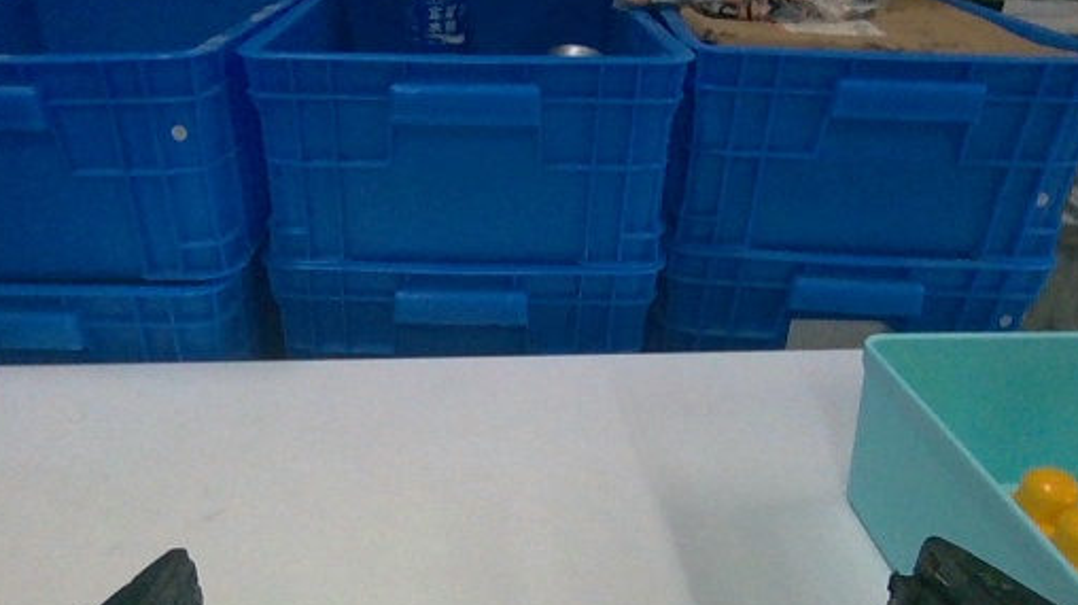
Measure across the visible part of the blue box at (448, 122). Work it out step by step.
Physical size ≈ 28.3 cm
Edge pixels: (264, 122), (669, 122)
Apparent size = 669 − 264 = 405 px
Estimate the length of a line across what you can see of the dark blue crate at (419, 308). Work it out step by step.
Physical size ≈ 28.7 cm
Edge pixels: (280, 306), (645, 312)
Apparent size = √((645 − 280)² + (312 − 306)²) = 365 px
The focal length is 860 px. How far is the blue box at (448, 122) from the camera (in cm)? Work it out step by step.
Depth = focal length × physical size / apparent size = 860 × 28.3 / 405 = 60.1 cm
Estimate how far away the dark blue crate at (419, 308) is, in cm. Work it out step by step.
Depth = focal length × physical size / apparent size = 860 × 28.7 / 365 = 67.6 cm
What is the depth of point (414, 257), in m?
0.653
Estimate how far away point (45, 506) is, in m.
0.489
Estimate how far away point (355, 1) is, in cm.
91.5
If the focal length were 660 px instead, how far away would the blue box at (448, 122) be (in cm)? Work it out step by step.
Depth = focal length × physical size / apparent size = 660 × 28.3 / 405 = 46.1 cm
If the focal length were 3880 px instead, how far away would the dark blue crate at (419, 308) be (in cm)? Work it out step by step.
Depth = focal length × physical size / apparent size = 3880 × 28.7 / 365 = 305.1 cm
